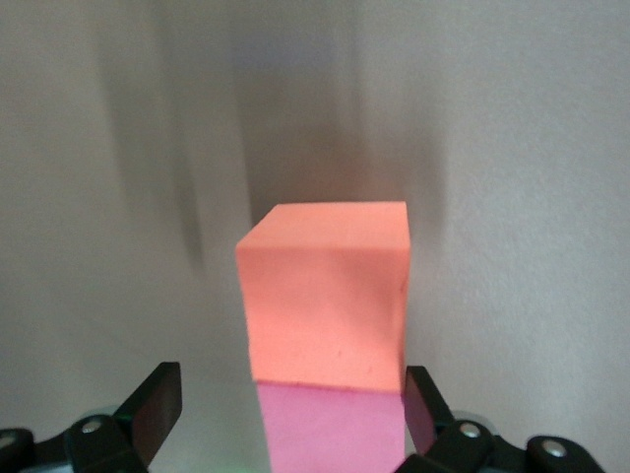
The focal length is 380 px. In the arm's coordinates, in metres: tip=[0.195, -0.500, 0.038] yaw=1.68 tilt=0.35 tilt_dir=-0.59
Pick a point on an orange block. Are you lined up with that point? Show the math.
Orange block: at (325, 296)
Going straight down, the gripper lands at: (294, 385)
Error right in the image ≈ 0.018 m
Error up in the image ≈ 0.052 m
Image right, in the arm's axes = (cos(yaw), sin(yaw)) = (cos(1.68), sin(1.68)) = (-0.109, 0.994)
Image up, in the arm's axes = (-sin(yaw), cos(yaw)) = (-0.994, -0.109)
Move = error right · image right + error up · image up = 0.018 · (-0.109, 0.994) + 0.052 · (-0.994, -0.109) = (-0.054, 0.012) m
Goal = tip + move = (0.195, -0.500) + (-0.054, 0.012) = (0.141, -0.488) m
Distance to move = √((-0.054)² + 0.012²) = 0.055 m
Lined up (within 0.02 m)? 0.055 ≥ 0.02, so no
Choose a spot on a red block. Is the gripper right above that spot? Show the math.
Red block: at (329, 435)
Going straight down, the gripper lands at: (294, 385)
Error right in the image ≈ 0.018 m
Error up in the image ≈ -0.010 m
Image right, in the arm's axes = (cos(yaw), sin(yaw)) = (cos(1.68), sin(1.68)) = (-0.109, 0.994)
Image up, in the arm's axes = (-sin(yaw), cos(yaw)) = (-0.994, -0.109)
Move = error right · image right + error up · image up = 0.018 · (-0.109, 0.994) + (-0.010) · (-0.994, -0.109) = (0.008, 0.019) m
Goal = tip + move = (0.195, -0.500) + (0.008, 0.019) = (0.203, -0.481) m
Distance to move = √(0.008² + 0.019²) = 0.021 m
Lined up (within 0.02 m)? 0.021 ≥ 0.02, so no
